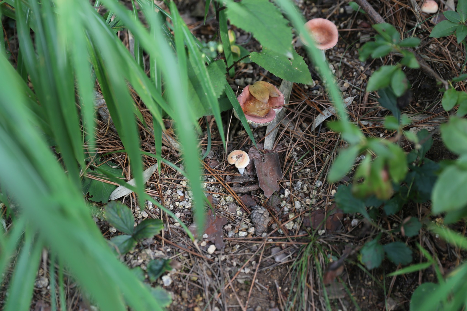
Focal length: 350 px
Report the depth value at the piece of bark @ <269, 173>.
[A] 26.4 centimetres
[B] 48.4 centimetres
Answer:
[B]
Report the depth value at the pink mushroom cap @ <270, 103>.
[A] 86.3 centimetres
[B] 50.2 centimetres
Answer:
[B]
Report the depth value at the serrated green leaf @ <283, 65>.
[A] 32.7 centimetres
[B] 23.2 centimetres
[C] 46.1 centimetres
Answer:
[C]
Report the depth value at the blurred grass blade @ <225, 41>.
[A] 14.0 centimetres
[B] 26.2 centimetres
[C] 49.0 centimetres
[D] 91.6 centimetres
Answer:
[C]
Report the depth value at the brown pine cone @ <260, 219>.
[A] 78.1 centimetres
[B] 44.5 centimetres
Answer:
[B]
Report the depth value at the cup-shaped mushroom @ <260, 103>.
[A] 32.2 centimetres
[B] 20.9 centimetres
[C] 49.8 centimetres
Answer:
[C]
